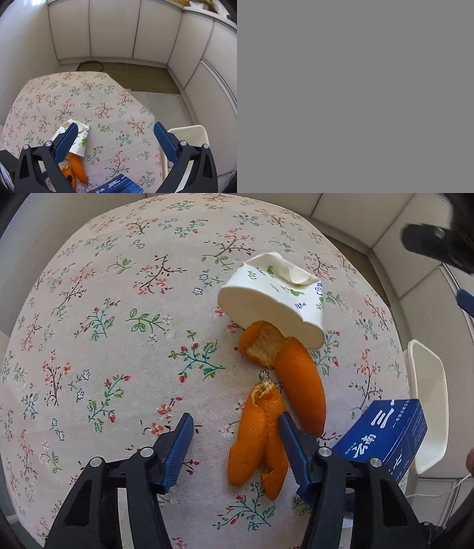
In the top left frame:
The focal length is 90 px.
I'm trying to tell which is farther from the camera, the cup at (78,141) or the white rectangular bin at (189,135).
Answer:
white rectangular bin
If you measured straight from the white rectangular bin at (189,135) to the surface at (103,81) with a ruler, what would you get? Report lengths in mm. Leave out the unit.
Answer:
422
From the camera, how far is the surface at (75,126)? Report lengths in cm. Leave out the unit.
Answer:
9.8
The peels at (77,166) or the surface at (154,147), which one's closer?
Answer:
peels at (77,166)
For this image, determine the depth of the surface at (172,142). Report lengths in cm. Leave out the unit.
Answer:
6.7
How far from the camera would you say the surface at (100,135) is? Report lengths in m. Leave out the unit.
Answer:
0.223
